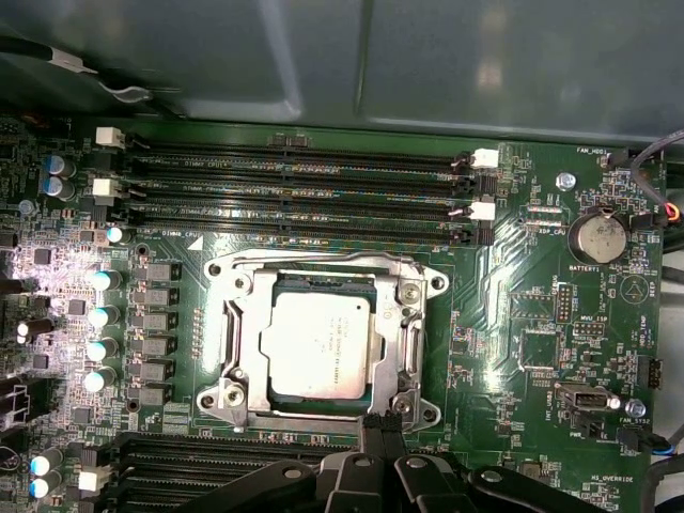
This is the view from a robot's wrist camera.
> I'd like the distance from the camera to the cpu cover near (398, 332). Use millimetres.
Around 172 millimeters
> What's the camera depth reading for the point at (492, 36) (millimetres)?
Around 108 millimeters
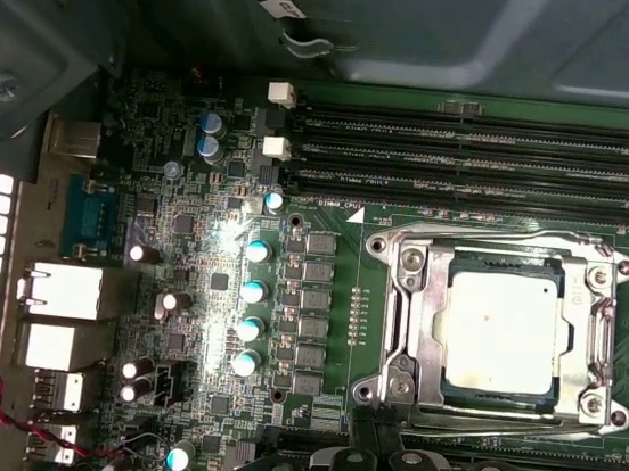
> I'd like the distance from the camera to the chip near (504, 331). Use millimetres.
Around 158 millimeters
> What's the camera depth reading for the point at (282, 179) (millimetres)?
Around 161 millimeters
